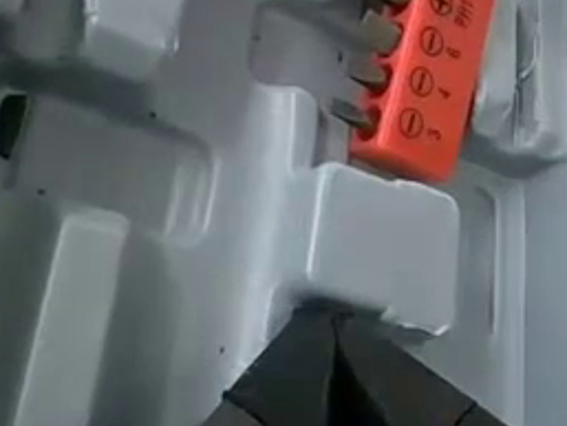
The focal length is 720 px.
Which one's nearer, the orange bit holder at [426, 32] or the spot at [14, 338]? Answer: I'd say the spot at [14, 338].
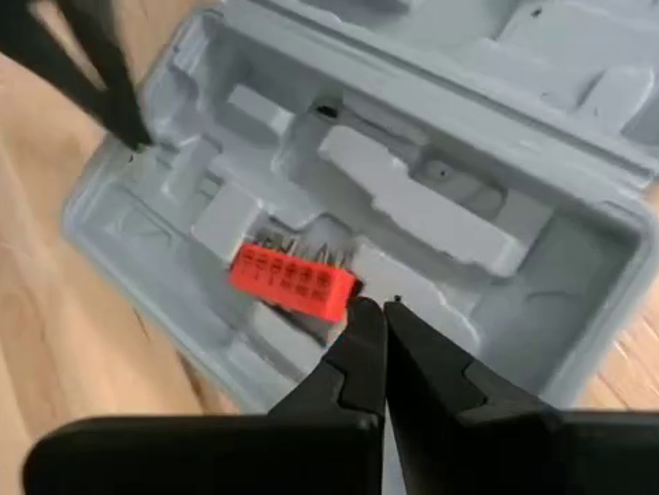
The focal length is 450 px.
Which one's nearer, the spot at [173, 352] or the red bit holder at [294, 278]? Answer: I'd say the red bit holder at [294, 278].
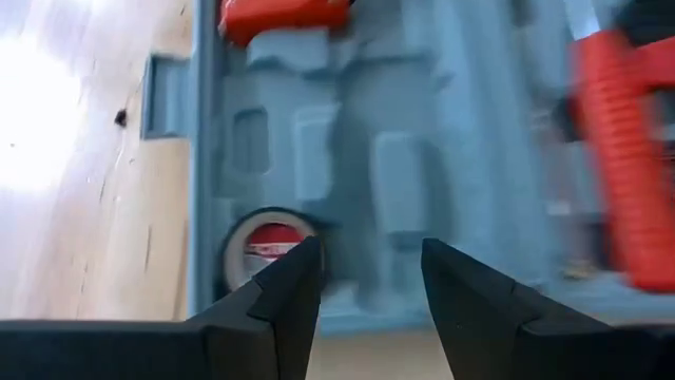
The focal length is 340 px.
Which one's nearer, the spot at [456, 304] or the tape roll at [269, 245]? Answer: I'd say the spot at [456, 304].
